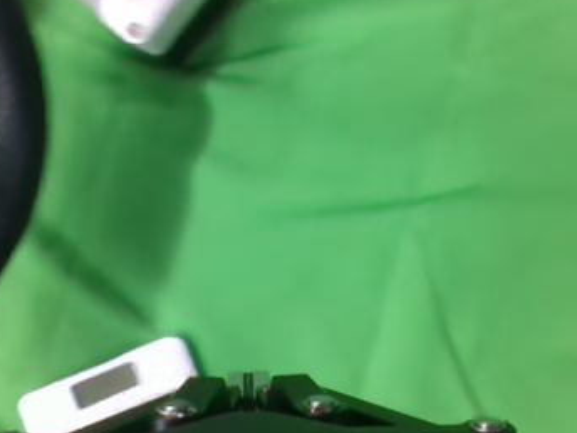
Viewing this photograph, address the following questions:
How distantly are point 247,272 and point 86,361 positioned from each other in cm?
11.3

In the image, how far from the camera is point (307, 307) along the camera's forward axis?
0.429m

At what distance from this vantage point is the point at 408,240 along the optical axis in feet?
1.377

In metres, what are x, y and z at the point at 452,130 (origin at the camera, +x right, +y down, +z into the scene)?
(0.089, -0.047, 0.415)

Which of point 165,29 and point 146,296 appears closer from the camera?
point 165,29

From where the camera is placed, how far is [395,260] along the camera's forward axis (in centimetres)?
42.1

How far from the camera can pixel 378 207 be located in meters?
0.422

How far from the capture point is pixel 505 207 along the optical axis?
0.411 meters

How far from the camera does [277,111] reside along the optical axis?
1.407 ft

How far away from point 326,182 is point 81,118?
0.153 m

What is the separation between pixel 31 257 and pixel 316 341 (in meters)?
0.180

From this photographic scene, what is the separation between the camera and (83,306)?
17.83 inches

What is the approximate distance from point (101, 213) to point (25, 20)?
13.2cm

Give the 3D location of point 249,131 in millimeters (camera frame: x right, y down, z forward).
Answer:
(-23, -49, 432)

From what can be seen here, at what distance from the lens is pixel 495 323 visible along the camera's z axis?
413 millimetres

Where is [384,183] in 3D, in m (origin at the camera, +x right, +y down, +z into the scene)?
(0.053, -0.018, 0.421)

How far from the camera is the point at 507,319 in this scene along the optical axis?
412 millimetres

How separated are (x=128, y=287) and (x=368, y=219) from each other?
0.482 ft

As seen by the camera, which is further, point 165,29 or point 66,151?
point 66,151

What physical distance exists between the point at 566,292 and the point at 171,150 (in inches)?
9.06
